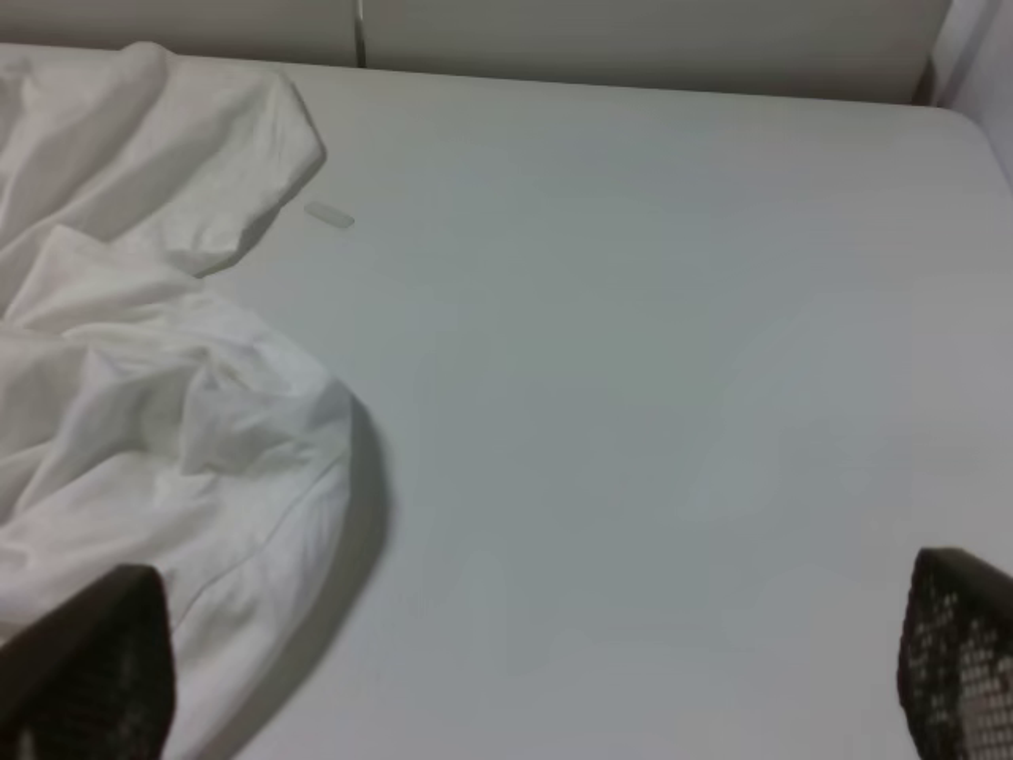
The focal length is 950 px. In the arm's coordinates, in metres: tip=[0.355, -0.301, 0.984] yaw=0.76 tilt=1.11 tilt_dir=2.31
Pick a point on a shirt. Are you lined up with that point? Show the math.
Shirt: pixel (143, 410)
Spot straight below the gripper: below the image
Gap right in the image ~ -0.152 m
Gap up in the image ~ 0.212 m
Image right, in the arm's axes = (cos(yaw), sin(yaw)) = (cos(0.76), sin(0.76)) = (0.725, 0.689)
Image up, in the arm's axes = (-sin(yaw), cos(yaw)) = (-0.689, 0.725)
Move = gap right * image right + gap up * image up = -0.152 * (0.725, 0.689) + 0.212 * (-0.689, 0.725) = (-0.256, 0.049) m
Target = tip + move = (0.355, -0.301) + (-0.256, 0.049) = (0.099, -0.252) m
Length of the move = sqrt((-0.256)**2 + 0.049**2) = 0.261 m
Lined up (within 0.02 m)? 0.261 >= 0.02, so no
